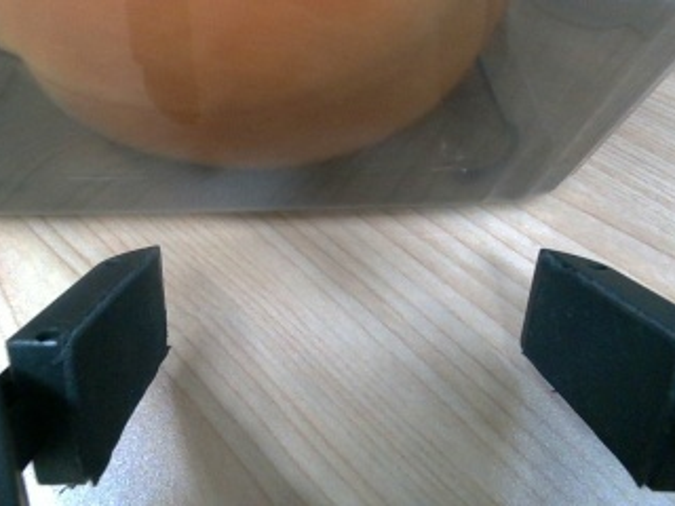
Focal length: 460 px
At what distance from the camera does the bin wall at (549, 135) appear, in m? Answer in JSON. Answer: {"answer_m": 0.107}
If I'm looking through this camera, how far away is the spot at (317, 152), in m? Answer in JSON. Answer: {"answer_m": 0.104}
Can you tell how far the spot at (621, 239) is from the camera, in m? Answer in JSON. Answer: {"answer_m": 0.129}
